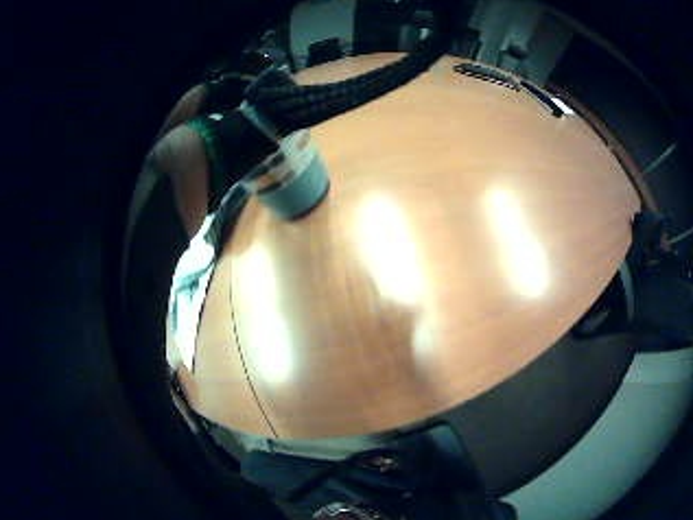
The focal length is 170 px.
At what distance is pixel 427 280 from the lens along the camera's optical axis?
14.1 centimetres

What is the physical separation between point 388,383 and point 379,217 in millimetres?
166

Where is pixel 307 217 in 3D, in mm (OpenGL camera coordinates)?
(-46, 48, -190)

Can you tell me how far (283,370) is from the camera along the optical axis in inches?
6.19

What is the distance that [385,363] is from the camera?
133 mm

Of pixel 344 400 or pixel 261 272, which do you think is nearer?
pixel 344 400

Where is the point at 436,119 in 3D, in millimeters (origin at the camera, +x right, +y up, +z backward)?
(129, 236, -188)

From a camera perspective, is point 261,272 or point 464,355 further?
point 261,272

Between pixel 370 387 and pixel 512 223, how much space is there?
241mm

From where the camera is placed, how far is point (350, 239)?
0.169m

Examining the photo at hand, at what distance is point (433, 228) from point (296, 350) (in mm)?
190

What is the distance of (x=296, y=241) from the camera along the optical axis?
0.186 meters

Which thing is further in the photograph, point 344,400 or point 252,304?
point 252,304

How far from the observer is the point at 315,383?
14.5 cm

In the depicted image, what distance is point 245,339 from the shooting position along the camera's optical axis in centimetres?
17.9

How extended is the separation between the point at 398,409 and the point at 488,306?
0.138 metres

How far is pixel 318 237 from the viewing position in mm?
180

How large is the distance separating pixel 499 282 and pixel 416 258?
9.5cm

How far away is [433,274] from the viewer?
0.462 feet

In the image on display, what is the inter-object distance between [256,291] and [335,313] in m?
0.101

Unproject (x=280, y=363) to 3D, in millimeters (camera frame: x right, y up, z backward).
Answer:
(-77, -111, -159)
